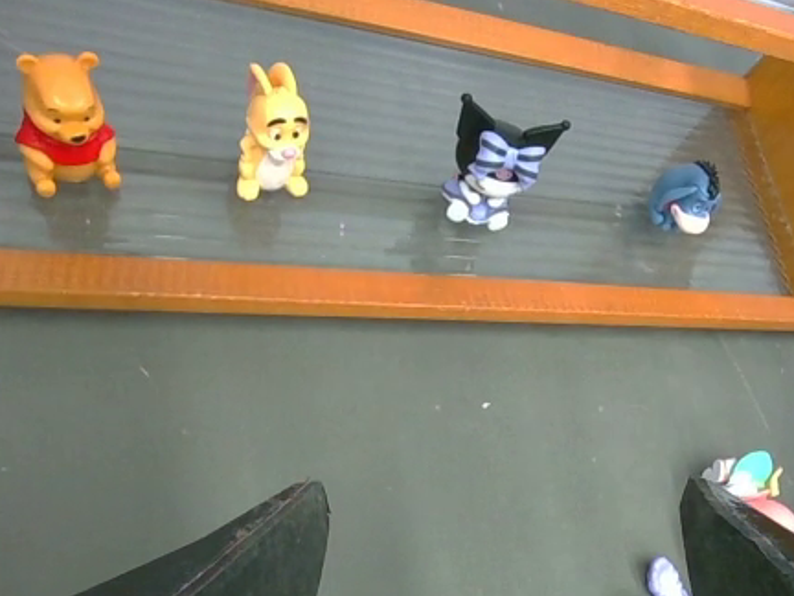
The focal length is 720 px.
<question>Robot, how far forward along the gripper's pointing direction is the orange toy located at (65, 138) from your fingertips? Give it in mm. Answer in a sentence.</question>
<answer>The gripper's remaining advance to be level with the orange toy located at (65, 138) is 146 millimetres.</answer>
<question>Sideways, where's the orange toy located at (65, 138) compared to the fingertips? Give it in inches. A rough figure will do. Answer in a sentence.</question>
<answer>Measured sideways from the fingers, the position of the orange toy located at (65, 138) is 6 inches left.</answer>
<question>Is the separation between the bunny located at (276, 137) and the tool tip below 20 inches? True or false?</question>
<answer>true</answer>
